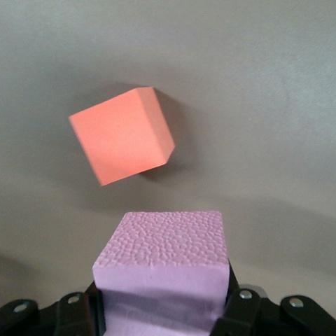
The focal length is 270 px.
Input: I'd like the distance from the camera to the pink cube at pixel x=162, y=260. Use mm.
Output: About 121 mm.
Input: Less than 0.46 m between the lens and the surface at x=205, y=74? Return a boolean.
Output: True
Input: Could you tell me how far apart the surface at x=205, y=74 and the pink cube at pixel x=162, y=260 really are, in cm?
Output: About 18.1 cm.
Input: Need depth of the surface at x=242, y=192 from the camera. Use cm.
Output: About 27.4 cm.
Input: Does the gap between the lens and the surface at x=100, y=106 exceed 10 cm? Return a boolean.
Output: True
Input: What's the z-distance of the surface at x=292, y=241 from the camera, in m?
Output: About 0.281 m.
